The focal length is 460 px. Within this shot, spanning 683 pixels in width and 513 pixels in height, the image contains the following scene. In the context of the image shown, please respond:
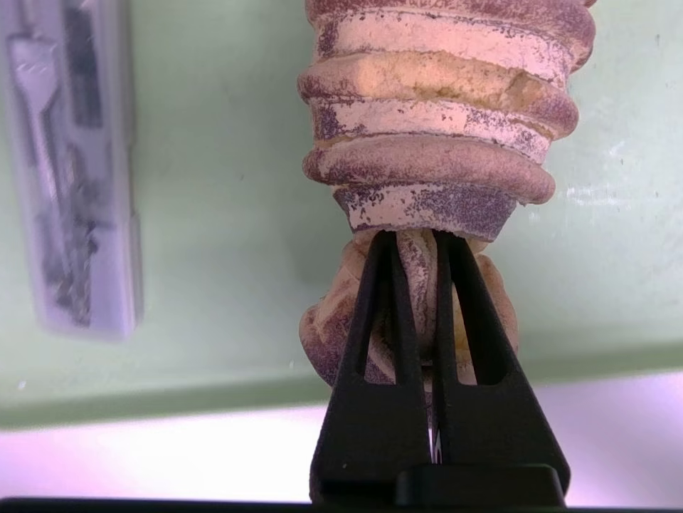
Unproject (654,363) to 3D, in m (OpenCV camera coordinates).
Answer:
(0.133, 0.045, 0.185)

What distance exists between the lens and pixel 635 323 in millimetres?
179

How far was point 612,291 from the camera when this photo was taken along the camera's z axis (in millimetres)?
174

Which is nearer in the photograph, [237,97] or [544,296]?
[237,97]

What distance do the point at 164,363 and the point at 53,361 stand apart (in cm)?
4.9

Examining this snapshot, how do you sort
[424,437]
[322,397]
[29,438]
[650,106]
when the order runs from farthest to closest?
[29,438] → [322,397] → [650,106] → [424,437]

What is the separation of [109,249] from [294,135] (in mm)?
78

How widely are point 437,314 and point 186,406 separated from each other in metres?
0.158

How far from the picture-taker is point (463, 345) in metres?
0.092

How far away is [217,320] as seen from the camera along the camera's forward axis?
19.4 cm

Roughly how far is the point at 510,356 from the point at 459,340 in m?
0.016

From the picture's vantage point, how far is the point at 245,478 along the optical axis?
23.4cm

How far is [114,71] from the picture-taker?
0.479ft

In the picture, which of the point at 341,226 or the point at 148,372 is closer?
the point at 341,226

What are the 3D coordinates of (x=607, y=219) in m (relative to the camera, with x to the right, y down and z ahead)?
(0.098, -0.013, 0.163)

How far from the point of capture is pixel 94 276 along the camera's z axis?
0.175 meters

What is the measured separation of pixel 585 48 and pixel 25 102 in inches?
6.33

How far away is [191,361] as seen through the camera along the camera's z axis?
0.203 metres

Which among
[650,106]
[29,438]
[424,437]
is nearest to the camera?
[424,437]

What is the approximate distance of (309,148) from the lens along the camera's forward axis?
6.38 inches

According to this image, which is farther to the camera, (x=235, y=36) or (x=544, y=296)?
(x=544, y=296)

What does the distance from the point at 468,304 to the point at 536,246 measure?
0.092 meters

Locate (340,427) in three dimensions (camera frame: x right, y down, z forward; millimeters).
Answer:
(0, 25, 67)
